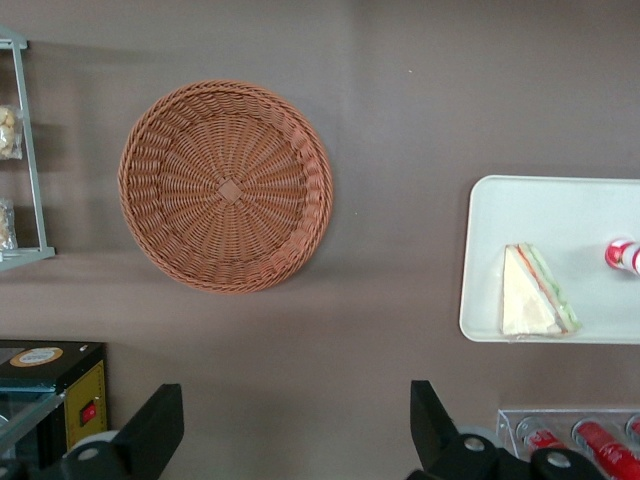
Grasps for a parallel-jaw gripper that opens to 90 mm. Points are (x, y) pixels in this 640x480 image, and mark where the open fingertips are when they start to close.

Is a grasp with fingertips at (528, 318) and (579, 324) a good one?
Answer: Yes

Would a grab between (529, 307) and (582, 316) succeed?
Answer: Yes

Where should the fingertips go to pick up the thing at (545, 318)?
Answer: [[526, 304], [569, 290]]

